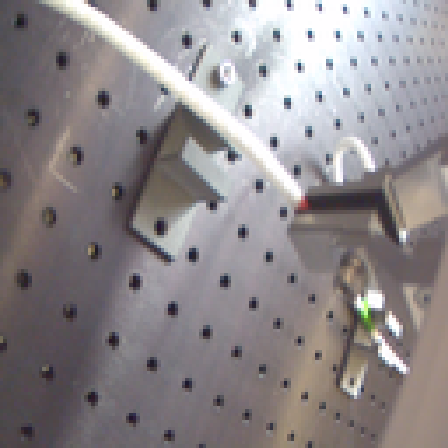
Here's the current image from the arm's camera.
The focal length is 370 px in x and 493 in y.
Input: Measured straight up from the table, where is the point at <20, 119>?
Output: 0.0 centimeters
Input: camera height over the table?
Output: 17.3 centimeters
